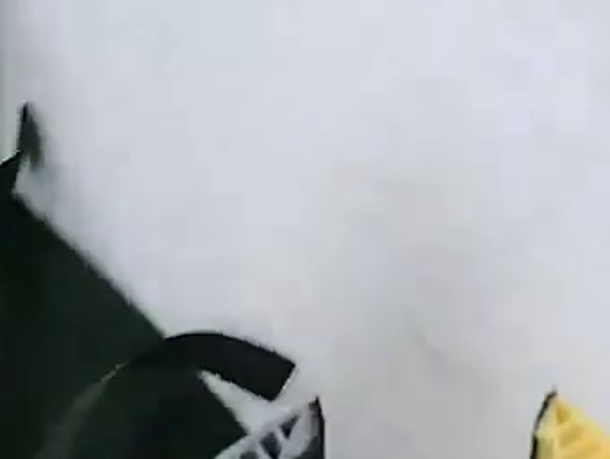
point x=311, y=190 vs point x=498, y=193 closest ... Point x=498, y=193.
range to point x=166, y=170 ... 0.307 m.
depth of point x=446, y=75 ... 0.230 m.
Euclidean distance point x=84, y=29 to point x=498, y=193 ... 0.182 m.
